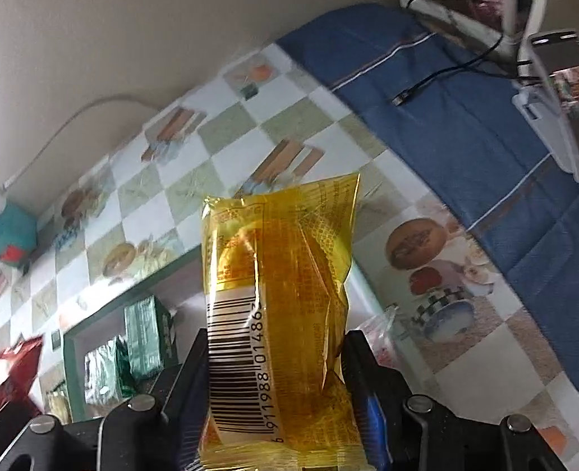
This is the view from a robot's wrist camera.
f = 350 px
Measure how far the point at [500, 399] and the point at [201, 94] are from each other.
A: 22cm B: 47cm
B: 47cm

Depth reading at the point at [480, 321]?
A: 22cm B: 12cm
A: 22cm

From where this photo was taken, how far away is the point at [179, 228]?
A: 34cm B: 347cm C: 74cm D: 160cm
A: 34cm

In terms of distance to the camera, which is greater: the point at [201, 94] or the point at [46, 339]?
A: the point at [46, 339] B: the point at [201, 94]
B: the point at [201, 94]

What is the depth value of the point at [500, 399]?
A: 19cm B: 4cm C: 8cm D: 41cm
A: 19cm

